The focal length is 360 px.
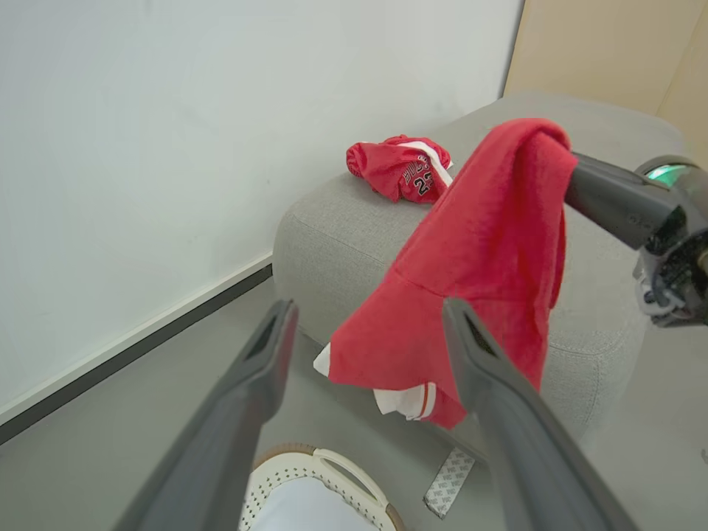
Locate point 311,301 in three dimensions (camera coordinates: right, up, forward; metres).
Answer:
(-0.071, -0.061, 0.608)

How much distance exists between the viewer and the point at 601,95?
1335 mm

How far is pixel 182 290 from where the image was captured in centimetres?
79.6

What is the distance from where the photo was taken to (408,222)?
53.7 centimetres

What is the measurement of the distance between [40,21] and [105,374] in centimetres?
60.5

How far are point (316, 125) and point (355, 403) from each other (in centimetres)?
65.2

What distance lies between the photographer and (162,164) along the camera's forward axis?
65.5cm

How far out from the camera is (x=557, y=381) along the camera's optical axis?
39.6 cm

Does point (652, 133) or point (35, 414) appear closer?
point (35, 414)

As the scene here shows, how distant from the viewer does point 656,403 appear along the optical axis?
67.9cm

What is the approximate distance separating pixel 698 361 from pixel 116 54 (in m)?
1.270

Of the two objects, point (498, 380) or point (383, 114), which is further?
point (383, 114)

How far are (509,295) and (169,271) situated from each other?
0.735 m

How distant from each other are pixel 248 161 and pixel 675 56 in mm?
1458

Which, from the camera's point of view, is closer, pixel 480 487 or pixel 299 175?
pixel 480 487

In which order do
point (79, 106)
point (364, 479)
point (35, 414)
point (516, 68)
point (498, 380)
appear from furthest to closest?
point (516, 68) → point (35, 414) → point (79, 106) → point (364, 479) → point (498, 380)

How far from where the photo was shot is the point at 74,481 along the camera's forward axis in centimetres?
56.5

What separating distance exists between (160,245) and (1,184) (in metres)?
0.257

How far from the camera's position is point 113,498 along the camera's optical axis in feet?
1.794

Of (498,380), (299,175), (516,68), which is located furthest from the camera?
(516,68)

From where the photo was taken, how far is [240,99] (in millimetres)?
718

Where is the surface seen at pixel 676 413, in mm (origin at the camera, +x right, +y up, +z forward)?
(640, -292, 662)

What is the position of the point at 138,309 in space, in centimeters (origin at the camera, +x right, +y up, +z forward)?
(-44.0, -9.0, 73.2)
